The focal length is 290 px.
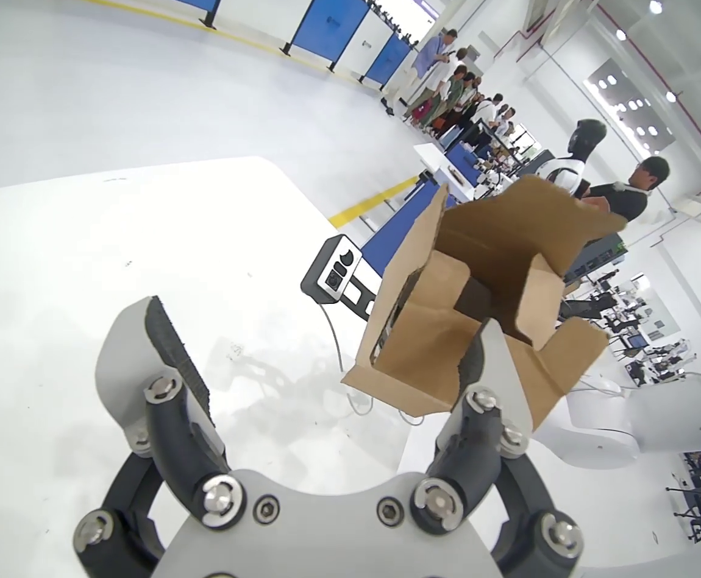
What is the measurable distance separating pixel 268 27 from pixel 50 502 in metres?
4.603

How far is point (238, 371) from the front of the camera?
34.1 centimetres

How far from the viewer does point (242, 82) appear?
8.245ft

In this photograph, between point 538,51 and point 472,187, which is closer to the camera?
point 472,187

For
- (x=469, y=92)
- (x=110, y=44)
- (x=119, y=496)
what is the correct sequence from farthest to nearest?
(x=469, y=92) → (x=110, y=44) → (x=119, y=496)

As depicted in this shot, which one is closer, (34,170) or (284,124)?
(34,170)

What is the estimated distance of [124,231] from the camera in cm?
34.5

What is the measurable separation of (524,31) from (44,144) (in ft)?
24.921

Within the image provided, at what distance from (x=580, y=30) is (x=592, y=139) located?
5.468m

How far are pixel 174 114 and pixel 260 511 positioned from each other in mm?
2192

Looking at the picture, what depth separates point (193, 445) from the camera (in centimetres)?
6.5

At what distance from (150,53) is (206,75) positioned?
40.8 cm

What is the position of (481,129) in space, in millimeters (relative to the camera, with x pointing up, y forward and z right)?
(2368, 4535, 1945)

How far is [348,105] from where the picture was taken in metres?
4.266

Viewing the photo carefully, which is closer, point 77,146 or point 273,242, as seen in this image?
point 273,242

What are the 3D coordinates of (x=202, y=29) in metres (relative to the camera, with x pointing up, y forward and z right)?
(2.494, 2.666, -1.402)

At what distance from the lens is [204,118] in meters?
1.840

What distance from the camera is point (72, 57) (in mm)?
1386

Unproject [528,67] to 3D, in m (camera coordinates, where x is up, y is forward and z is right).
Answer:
(4.173, 5.684, 3.350)

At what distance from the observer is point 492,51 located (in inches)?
228.31

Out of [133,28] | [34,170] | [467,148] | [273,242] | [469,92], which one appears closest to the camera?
[273,242]

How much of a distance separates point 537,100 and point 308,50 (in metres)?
4.485

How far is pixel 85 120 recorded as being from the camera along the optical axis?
1222mm
